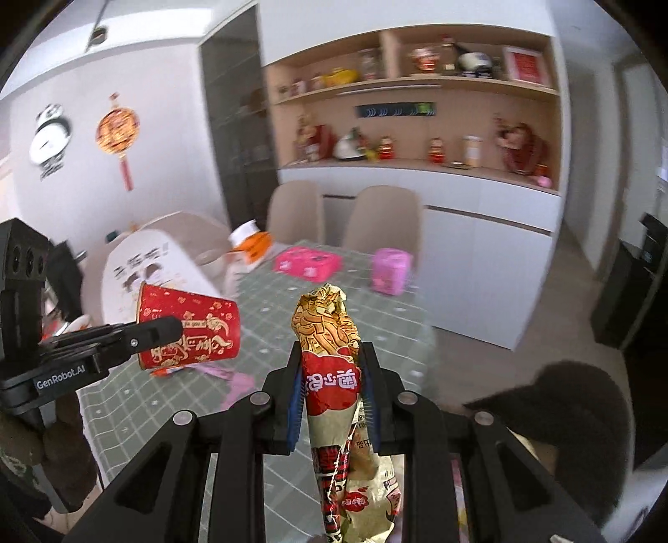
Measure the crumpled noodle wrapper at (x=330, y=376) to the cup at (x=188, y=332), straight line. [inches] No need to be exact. approx 5 in
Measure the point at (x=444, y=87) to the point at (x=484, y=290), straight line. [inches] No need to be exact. approx 44 in
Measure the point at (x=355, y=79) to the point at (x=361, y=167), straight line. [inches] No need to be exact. approx 23 in
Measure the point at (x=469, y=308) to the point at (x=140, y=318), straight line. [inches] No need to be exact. approx 58 in
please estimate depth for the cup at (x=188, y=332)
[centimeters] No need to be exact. It's 16 cm away.
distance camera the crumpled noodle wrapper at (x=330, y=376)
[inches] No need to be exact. The crumpled noodle wrapper at (x=330, y=376) sits about 4 in away.
